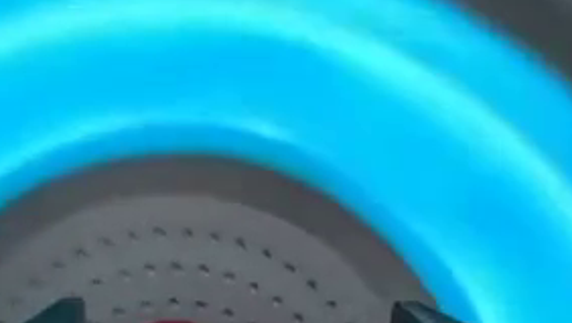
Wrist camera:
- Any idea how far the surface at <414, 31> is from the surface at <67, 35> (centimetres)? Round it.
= 6
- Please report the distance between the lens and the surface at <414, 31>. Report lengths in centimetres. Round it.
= 11
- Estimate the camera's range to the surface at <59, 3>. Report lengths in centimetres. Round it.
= 11
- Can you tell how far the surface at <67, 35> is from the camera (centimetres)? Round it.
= 11
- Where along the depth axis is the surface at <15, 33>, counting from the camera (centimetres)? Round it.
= 11
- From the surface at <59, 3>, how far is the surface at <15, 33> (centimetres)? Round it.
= 1
